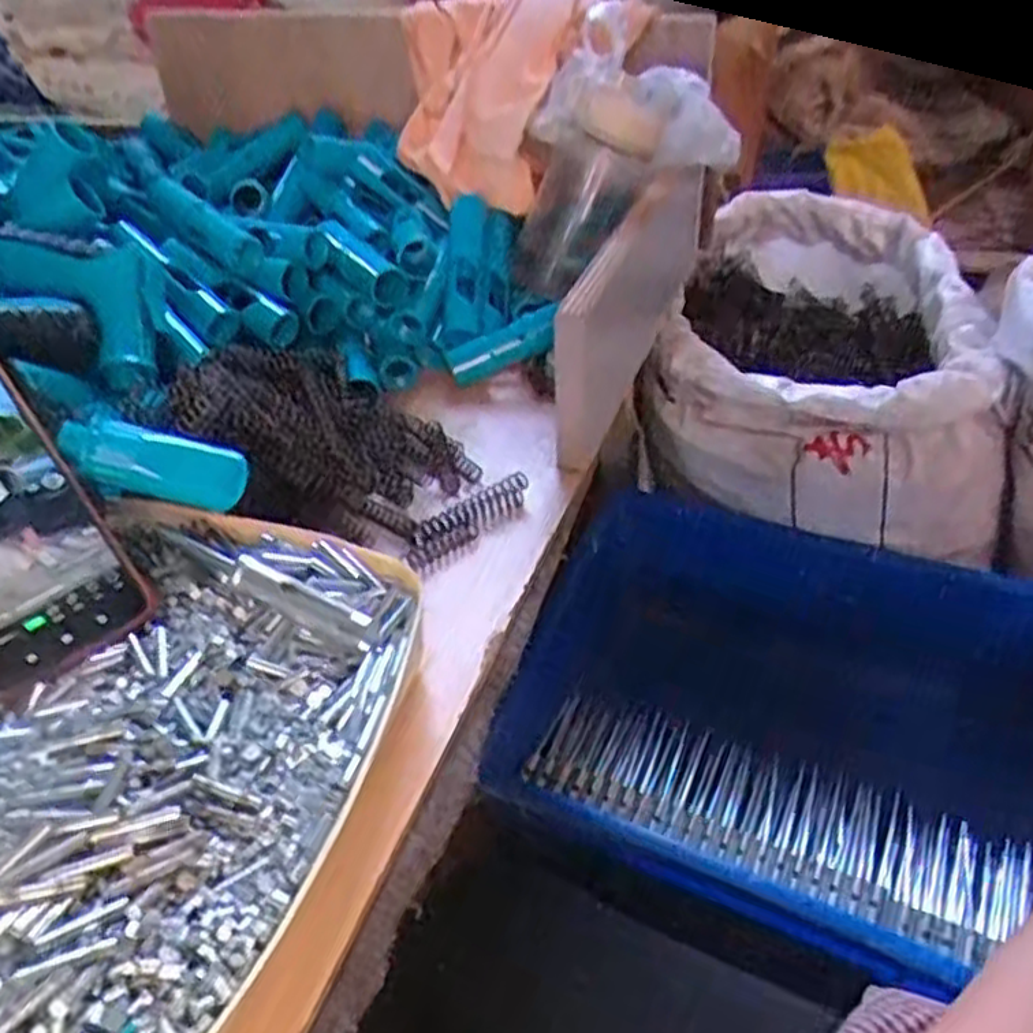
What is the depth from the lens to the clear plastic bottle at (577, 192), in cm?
68.1
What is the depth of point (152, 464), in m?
0.430
